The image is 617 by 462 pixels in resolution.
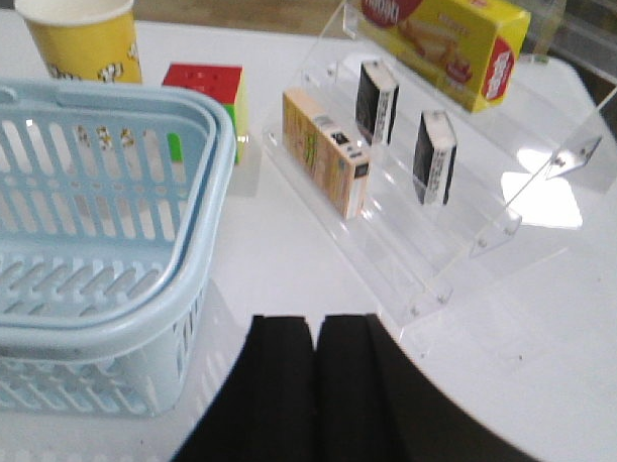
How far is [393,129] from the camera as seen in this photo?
524 millimetres

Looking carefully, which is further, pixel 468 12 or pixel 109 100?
pixel 468 12

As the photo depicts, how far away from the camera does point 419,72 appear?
19.35 inches

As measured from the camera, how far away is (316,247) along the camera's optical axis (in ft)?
1.724

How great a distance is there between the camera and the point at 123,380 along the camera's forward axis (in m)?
0.322

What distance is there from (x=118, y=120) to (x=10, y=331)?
0.204 meters

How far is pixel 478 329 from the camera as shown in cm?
46.8

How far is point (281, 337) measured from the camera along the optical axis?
10.4 cm

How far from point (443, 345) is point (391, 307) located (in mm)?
58

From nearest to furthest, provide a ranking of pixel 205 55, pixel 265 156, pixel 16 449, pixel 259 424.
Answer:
pixel 259 424, pixel 16 449, pixel 265 156, pixel 205 55

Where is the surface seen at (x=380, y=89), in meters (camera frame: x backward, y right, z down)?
(-0.475, 0.069, -0.136)

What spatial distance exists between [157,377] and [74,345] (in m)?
0.113

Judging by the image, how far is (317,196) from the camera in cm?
57.4

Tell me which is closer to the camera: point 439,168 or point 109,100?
point 109,100

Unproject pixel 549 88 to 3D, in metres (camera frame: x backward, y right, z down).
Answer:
(-0.766, 0.370, -0.219)

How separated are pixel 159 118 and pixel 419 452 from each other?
364 mm

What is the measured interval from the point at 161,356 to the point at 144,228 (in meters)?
0.192

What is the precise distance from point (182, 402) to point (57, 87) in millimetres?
266

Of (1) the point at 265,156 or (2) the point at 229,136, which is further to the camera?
(1) the point at 265,156

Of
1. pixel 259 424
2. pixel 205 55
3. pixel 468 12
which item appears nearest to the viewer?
pixel 259 424

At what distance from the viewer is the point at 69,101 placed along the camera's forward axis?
384 millimetres

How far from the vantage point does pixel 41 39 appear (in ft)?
1.642

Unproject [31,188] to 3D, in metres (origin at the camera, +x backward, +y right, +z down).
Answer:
(-0.442, -0.245, -0.038)
